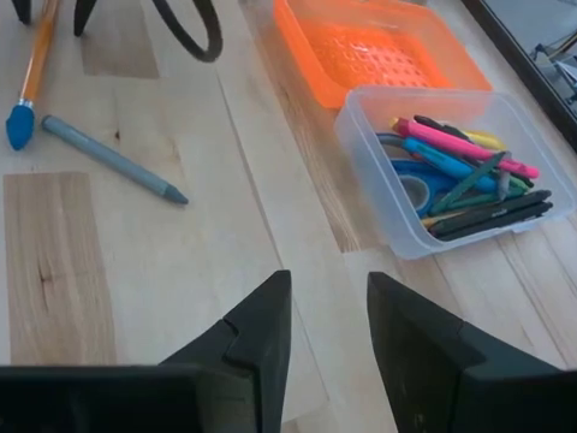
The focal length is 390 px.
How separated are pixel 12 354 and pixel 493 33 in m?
0.662

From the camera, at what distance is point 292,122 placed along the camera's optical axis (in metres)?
0.300

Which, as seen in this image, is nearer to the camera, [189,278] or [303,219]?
[189,278]

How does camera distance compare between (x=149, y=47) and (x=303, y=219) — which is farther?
(x=149, y=47)

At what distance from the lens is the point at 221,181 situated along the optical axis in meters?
0.246

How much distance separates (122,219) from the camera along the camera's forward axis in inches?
8.17

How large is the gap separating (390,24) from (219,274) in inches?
13.92

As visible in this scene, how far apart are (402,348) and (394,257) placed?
0.650ft

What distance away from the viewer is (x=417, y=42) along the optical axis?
0.440 metres

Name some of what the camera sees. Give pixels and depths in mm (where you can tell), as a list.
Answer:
- grey pen (113, 156): 219 mm
- clear box (454, 168)

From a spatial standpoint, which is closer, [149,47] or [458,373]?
[458,373]

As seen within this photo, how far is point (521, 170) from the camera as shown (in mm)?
322

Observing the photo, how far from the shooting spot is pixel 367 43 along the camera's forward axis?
40.2cm

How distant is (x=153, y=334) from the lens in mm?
185

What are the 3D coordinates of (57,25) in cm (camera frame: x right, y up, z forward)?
(-15.2, 12.5, 25.7)

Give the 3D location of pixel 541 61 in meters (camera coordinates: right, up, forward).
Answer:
(1.890, 1.154, 2.871)

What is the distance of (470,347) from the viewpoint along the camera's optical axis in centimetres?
6.4

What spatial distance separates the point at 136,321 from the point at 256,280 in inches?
2.60
